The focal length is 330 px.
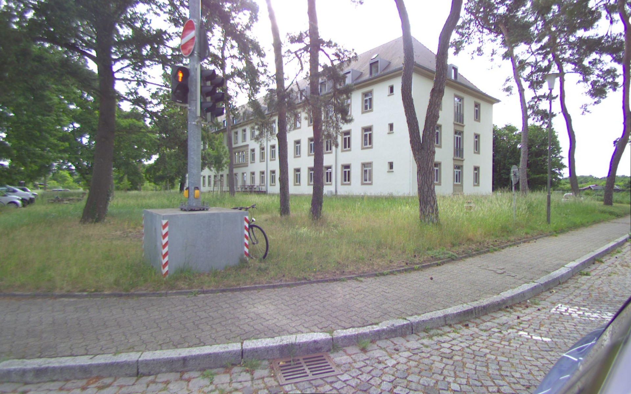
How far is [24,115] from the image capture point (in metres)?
21.1

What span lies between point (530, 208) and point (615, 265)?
296 inches

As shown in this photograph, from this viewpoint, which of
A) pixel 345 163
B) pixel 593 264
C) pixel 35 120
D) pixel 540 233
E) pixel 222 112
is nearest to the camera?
pixel 222 112

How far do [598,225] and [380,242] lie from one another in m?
11.9

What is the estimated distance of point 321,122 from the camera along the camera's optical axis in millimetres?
8452

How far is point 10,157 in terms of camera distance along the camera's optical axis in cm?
2024

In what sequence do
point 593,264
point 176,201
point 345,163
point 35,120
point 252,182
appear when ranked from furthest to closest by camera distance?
point 252,182 > point 345,163 > point 35,120 > point 176,201 > point 593,264

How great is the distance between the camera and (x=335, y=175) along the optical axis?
3636 centimetres

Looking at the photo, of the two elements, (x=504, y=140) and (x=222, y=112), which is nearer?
(x=222, y=112)

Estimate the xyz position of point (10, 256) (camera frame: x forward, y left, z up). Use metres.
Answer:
(5.77, 5.32, -1.08)

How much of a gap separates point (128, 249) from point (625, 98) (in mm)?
30719

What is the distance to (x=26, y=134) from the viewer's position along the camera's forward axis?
18885mm

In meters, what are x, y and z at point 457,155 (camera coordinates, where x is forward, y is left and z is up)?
(33.70, -15.16, 3.74)

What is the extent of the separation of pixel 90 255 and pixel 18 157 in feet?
63.7

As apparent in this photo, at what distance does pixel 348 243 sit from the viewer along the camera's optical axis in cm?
723

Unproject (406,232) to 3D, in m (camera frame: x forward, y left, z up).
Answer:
(8.04, -2.34, -0.94)

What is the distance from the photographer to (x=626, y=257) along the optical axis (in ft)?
24.6

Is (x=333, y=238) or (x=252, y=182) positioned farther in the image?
(x=252, y=182)

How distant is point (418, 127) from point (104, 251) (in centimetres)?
865

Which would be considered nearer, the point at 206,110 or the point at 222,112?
the point at 206,110

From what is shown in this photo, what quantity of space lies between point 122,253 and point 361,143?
2902 centimetres

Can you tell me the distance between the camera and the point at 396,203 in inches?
765

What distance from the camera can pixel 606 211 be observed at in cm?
1756
